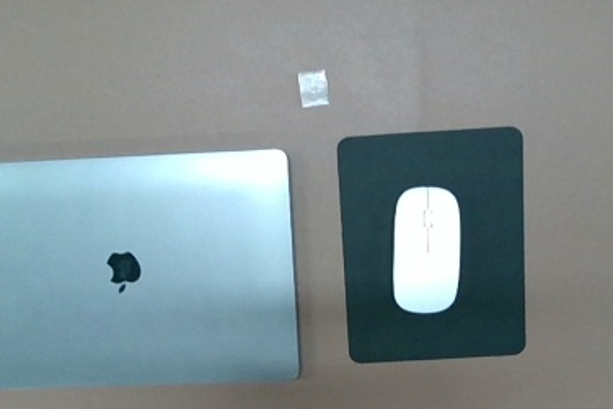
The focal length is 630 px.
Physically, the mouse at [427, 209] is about twelve centimetres in length.
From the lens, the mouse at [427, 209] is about fifty-seven centimetres away.
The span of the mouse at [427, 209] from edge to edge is six centimetres.
